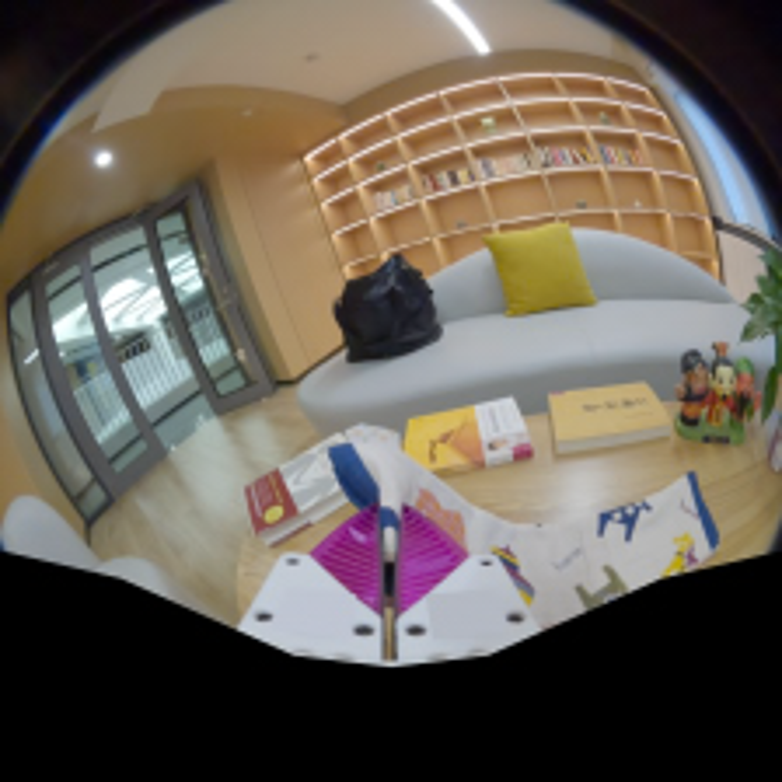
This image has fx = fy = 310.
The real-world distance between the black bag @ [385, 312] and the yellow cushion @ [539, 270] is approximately 65.4 centimeters.
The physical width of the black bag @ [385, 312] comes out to 34.9 centimeters.
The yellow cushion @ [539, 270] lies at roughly 106.3 centimeters from the camera.
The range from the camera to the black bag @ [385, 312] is 103.4 centimeters.
